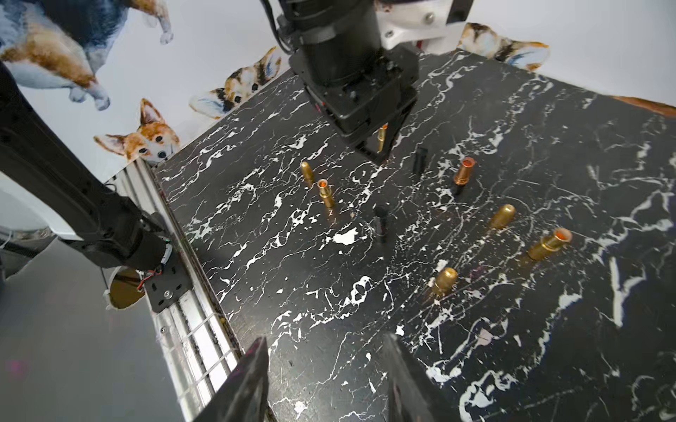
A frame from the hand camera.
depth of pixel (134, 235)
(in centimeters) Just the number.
37
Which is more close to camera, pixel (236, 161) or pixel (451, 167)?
pixel (451, 167)
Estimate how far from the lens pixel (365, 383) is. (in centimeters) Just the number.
30
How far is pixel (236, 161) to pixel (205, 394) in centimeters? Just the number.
40
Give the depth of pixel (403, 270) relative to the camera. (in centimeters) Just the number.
35
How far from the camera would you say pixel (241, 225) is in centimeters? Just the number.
45
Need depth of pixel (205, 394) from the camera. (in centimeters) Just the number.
33
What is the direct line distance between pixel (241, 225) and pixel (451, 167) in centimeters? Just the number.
39
